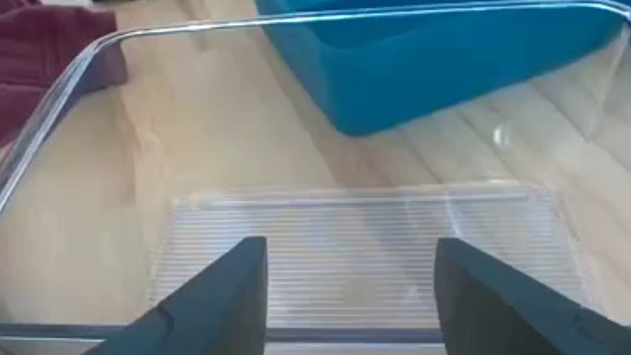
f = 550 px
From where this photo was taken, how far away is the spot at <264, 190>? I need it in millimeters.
316 mm
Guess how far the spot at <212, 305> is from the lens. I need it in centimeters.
7.3 cm
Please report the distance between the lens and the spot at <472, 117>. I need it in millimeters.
341 mm
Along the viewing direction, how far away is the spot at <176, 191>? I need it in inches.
12.6 in
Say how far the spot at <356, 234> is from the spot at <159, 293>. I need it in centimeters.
10.4 cm
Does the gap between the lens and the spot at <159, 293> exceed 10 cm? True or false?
true
